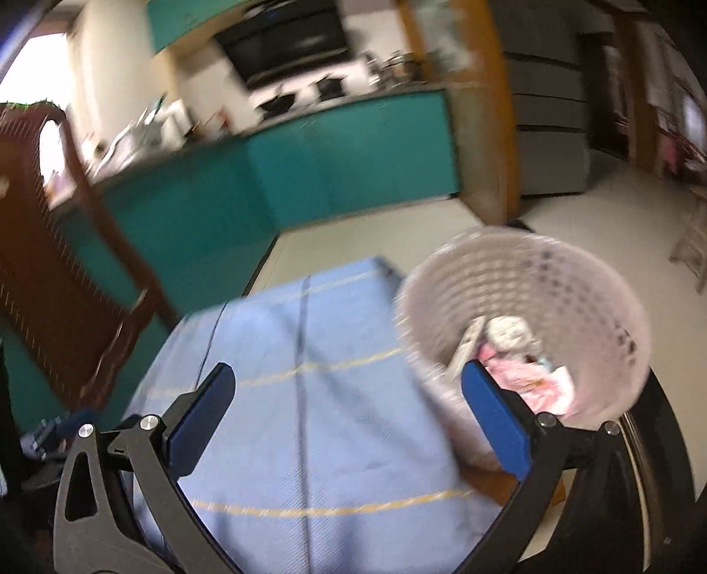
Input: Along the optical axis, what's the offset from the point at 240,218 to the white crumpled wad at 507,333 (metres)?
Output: -1.03
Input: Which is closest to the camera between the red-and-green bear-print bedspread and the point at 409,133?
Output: Not visible.
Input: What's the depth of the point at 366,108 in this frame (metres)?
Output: 1.40
